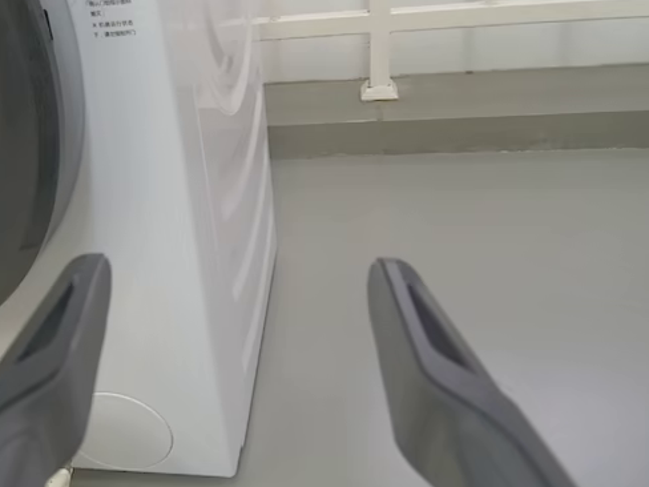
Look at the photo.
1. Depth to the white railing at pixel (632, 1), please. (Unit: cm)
121.6 centimetres
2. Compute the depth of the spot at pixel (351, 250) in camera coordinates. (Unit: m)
0.992 metres
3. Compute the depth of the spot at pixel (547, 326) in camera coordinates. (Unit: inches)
33.5 inches
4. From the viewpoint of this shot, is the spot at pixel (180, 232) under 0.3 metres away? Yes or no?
No
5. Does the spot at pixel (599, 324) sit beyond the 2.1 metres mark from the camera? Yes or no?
No
